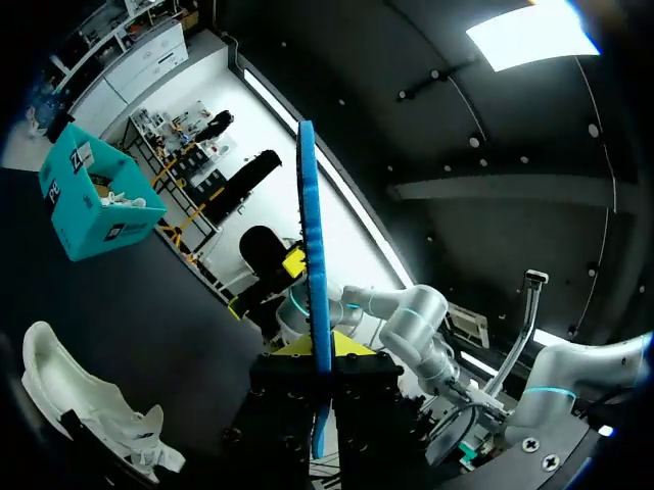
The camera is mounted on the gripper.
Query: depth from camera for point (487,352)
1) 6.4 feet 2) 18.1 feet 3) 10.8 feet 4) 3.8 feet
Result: 3
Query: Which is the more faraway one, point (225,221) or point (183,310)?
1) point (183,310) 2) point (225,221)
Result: 2
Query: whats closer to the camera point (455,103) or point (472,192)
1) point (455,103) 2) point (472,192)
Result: 1
